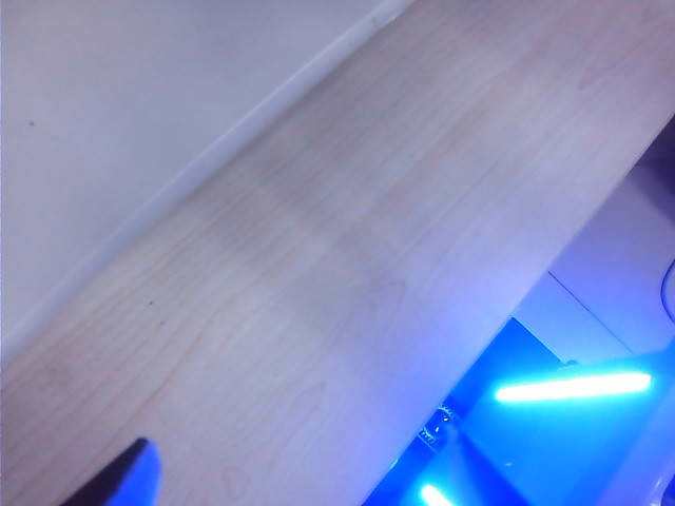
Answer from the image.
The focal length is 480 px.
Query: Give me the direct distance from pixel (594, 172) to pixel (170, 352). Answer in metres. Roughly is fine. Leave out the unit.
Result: 0.26
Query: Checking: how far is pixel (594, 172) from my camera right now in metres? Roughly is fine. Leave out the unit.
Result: 0.29
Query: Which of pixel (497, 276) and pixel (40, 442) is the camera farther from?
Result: pixel (497, 276)
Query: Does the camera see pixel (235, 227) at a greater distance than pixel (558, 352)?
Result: No
